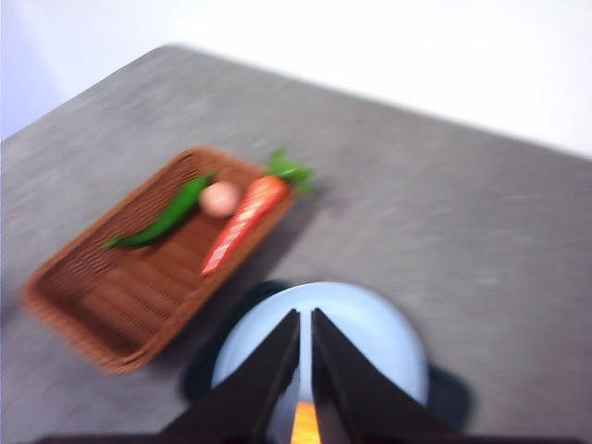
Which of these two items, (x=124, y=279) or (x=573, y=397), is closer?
(x=573, y=397)

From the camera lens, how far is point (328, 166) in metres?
0.653

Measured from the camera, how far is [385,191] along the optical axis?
1.987ft

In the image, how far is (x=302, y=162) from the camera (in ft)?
2.183

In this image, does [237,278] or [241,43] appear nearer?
[237,278]

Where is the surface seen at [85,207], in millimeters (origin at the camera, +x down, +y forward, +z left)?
(-20, 636, 330)

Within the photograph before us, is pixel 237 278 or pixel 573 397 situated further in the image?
pixel 237 278

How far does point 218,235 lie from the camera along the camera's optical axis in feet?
1.840

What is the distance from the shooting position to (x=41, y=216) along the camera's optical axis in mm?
630

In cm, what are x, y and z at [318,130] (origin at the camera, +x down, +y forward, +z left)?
(-15.4, 71.6, -2.6)

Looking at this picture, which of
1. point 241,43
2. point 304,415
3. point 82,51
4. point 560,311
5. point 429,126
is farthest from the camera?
point 82,51

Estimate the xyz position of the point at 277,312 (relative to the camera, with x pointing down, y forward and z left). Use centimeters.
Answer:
(10.3, 46.8, 2.9)

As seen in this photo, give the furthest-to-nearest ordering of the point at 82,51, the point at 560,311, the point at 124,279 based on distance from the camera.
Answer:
the point at 82,51 → the point at 124,279 → the point at 560,311

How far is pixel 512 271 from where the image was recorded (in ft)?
1.639

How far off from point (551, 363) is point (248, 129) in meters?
0.560

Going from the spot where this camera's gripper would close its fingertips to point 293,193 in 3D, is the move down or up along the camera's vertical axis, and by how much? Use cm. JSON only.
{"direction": "up", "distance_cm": 6.4}

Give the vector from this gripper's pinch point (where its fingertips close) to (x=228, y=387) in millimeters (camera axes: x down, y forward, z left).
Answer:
(2, -44, 15)

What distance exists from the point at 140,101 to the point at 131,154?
171 millimetres

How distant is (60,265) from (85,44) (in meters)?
0.776

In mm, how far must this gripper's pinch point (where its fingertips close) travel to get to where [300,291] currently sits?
354

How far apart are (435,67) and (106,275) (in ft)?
1.832

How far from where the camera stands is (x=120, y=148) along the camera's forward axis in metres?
0.728

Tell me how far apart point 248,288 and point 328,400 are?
43.6cm

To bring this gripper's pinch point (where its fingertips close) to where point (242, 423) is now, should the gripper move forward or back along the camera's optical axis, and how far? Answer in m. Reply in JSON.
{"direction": "back", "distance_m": 0.055}

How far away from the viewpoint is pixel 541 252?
0.513 m

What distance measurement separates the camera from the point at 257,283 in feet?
1.690

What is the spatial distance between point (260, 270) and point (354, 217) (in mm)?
150
